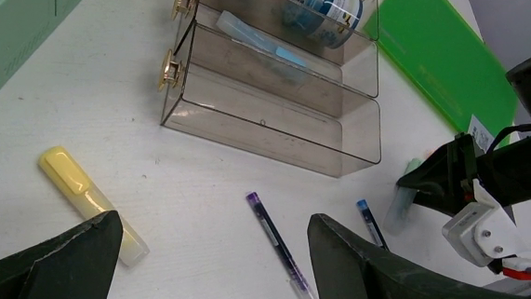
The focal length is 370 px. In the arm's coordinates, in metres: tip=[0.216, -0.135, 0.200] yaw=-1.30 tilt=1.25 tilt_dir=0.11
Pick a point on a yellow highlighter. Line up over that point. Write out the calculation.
Yellow highlighter: at (57, 161)
Going straight down, the gripper lands at: (125, 261)
Error right in the picture ≈ -0.063 m
Error up in the picture ≈ 0.076 m
Picture right, in the arm's axes = (cos(yaw), sin(yaw)) = (cos(-1.30), sin(-1.30)) = (0.267, -0.964)
Picture up, in the arm's axes = (-sin(yaw), cos(yaw)) = (0.964, 0.267)
Move = error right × picture right + error up × picture up = -0.063 × (0.267, -0.964) + 0.076 × (0.964, 0.267) = (0.056, 0.081) m
Goal = tip + move = (0.216, -0.135) + (0.056, 0.081) = (0.272, -0.054) m
Length of the move = √(0.056² + 0.081²) = 0.098 m
Already lined up (within 0.02 m)? 0.098 ≥ 0.02, so no
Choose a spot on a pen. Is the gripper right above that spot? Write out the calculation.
Pen: at (298, 282)
Going straight down, the gripper lands at: (125, 261)
Error right in the picture ≈ 0.175 m
Error up in the picture ≈ -0.011 m
Picture right, in the arm's axes = (cos(yaw), sin(yaw)) = (cos(-1.30), sin(-1.30)) = (0.267, -0.964)
Picture up, in the arm's axes = (-sin(yaw), cos(yaw)) = (0.964, 0.267)
Move = error right × picture right + error up × picture up = 0.175 × (0.267, -0.964) + (-0.011) × (0.964, 0.267) = (0.036, -0.172) m
Goal = tip + move = (0.216, -0.135) + (0.036, -0.172) = (0.252, -0.307) m
Length of the move = √(0.036² + (-0.172)²) = 0.176 m
Lined up (within 0.02 m)? 0.176 ≥ 0.02, so no
